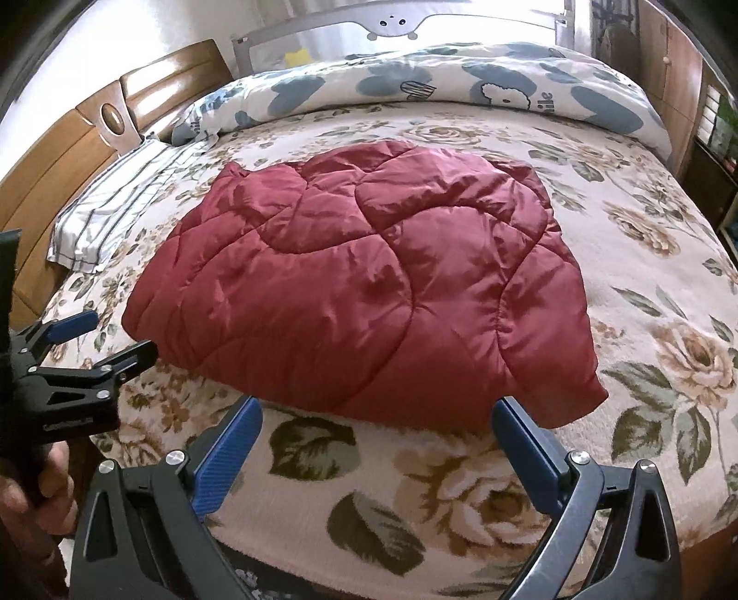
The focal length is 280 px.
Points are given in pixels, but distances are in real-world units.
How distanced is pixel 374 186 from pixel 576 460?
25.9 centimetres

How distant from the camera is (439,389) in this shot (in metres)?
0.17

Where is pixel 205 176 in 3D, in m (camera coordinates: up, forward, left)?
(0.390, 0.615, 0.473)

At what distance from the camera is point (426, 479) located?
188 millimetres

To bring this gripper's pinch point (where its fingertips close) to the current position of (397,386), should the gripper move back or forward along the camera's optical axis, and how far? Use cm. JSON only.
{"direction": "forward", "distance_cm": 4.6}

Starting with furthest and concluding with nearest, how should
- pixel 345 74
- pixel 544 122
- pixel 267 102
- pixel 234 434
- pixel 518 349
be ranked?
1. pixel 267 102
2. pixel 345 74
3. pixel 544 122
4. pixel 518 349
5. pixel 234 434

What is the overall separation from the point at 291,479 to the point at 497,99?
3.154 ft

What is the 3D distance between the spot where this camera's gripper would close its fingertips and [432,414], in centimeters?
6.6

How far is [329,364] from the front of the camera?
18.2 cm

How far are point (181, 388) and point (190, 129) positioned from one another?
1141mm

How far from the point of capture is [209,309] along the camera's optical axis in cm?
20.5

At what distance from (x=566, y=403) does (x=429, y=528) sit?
0.13 m

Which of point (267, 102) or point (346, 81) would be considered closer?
point (346, 81)

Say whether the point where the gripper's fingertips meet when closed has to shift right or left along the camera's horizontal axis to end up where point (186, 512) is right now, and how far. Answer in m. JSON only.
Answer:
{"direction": "left", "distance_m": 0.045}

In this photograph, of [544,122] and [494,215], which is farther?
[544,122]

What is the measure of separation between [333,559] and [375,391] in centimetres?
14.5

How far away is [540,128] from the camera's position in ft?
1.71

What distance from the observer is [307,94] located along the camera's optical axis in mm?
692

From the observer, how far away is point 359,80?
642 mm

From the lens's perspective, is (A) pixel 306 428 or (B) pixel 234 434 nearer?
(B) pixel 234 434

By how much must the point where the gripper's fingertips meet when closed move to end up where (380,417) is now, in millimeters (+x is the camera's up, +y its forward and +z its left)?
(-34, 60, -3)

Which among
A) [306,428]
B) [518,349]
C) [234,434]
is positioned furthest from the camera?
[306,428]

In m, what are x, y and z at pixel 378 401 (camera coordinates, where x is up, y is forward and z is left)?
(-0.056, 0.181, -0.003)

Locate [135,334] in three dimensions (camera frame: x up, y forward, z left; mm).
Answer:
(-21, 241, 277)

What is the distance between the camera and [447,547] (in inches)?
6.05

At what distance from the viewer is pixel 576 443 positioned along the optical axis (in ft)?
0.56

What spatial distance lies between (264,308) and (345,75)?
0.88 m
